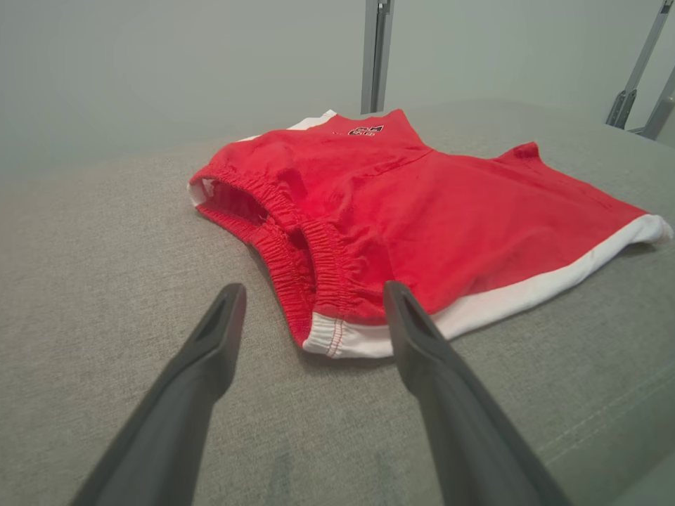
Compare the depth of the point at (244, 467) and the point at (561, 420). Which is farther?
The point at (561, 420).
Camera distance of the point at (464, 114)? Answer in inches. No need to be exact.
20 inches.
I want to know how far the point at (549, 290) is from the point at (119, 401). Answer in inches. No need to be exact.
10 inches.
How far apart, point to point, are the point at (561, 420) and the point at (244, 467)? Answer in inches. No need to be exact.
6 inches.
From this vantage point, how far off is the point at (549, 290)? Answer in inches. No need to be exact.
9 inches.
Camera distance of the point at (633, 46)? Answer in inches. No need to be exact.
43 inches.
